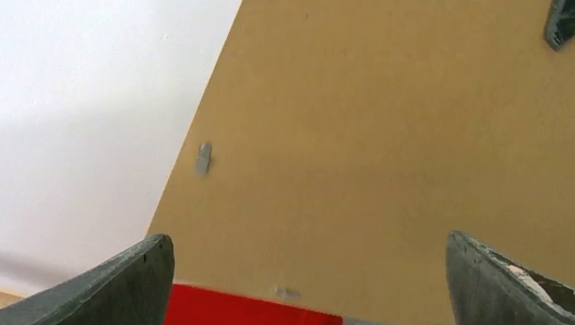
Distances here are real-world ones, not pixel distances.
**Question:** How long would a straight line from the point at 143,229 to the point at 109,128 be?
**Answer:** about 5.9 inches

**Question:** How long would a straight line from the point at 191,225 to the point at 537,271 be?
**Answer:** about 11.0 inches

**Question:** How long would a straight line from the point at 397,299 to the point at 451,89 be?
**Answer:** about 7.0 inches

**Question:** quick check: the point at 109,128 or the point at 537,271 closer to cam?
**Answer:** the point at 537,271

